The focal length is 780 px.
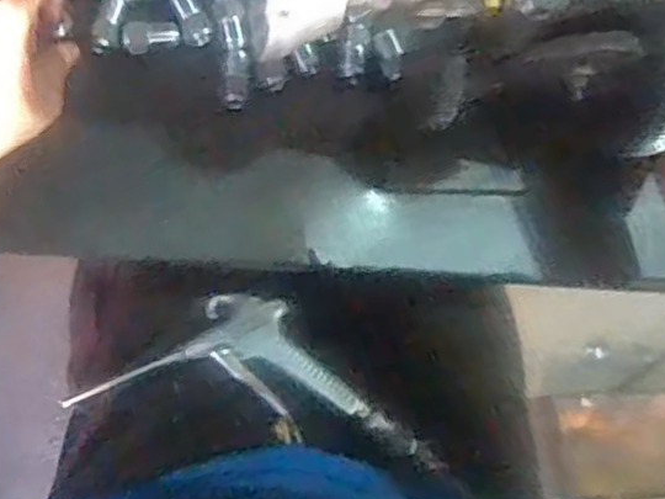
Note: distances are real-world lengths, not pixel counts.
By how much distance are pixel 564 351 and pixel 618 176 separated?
0.710 m

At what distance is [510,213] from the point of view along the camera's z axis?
0.503 m

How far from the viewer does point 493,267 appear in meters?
0.501

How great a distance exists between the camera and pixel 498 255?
0.502 metres

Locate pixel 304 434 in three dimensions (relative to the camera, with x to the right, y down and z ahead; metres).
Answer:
(-0.023, 0.125, 0.561)

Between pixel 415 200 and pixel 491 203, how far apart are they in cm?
4.4

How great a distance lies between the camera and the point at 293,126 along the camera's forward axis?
471mm

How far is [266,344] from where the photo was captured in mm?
572

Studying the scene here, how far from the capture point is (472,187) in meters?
0.498

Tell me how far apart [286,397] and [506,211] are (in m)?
0.194

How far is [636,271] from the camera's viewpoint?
1.725 feet

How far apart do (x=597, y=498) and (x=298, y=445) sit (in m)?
0.634

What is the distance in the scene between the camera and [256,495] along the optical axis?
52.3cm

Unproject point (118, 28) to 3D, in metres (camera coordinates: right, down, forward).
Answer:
(-0.125, -0.131, 0.440)

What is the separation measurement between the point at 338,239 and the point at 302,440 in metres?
0.162

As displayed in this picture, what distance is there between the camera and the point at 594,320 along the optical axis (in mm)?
1187

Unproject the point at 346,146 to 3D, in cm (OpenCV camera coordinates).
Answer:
(0.6, -6.3, 48.3)

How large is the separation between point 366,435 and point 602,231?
7.84 inches
